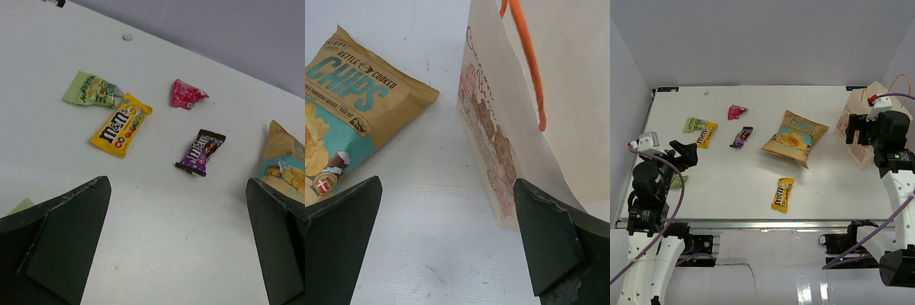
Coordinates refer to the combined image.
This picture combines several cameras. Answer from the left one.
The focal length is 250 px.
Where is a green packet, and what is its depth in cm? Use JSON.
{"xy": [89, 90], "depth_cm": 47.1}
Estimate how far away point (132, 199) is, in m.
0.42
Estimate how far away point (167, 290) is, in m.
0.38
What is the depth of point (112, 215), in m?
0.39
